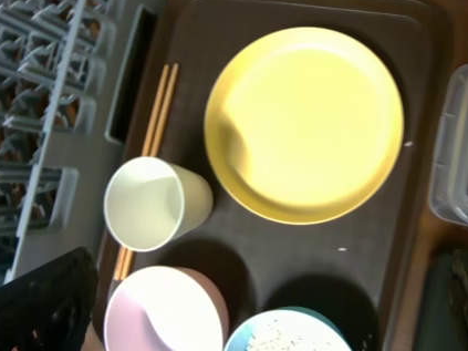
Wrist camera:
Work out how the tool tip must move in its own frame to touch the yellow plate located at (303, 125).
right by 3.4 centimetres / down by 5.3 centimetres / forward by 25.7 centimetres

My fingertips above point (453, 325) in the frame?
yes

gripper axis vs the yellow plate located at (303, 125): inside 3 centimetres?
no

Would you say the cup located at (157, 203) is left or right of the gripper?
left

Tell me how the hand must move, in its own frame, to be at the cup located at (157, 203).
left by 10.9 centimetres / down by 12.3 centimetres / forward by 22.7 centimetres

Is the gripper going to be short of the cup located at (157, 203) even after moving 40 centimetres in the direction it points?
no

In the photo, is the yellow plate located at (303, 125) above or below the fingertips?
above

